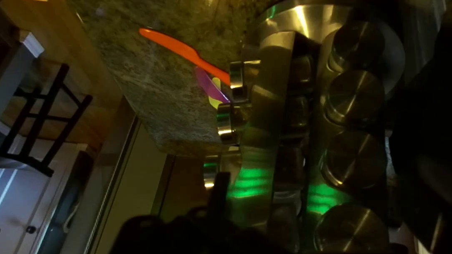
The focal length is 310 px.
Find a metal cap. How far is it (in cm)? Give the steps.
Pixel: (354, 99)
Opposite edges: (326, 96), (384, 96)
Apparent size = 384 - 326 = 58 px
Real size: about 4.6 cm
Distance = focal length * real size / apparent size = 310 * 4.6 / 58 = 24.6 cm
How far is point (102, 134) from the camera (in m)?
2.97
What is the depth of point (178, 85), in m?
0.48
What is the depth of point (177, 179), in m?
0.73
